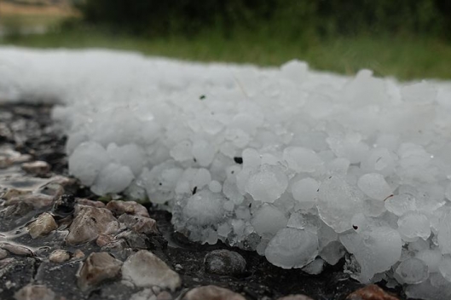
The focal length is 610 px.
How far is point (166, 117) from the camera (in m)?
0.208
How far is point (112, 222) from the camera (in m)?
0.164
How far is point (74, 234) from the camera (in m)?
0.156
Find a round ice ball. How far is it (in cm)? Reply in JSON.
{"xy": [292, 248], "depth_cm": 15.0}
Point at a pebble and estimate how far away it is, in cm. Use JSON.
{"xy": [149, 271], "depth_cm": 14.1}
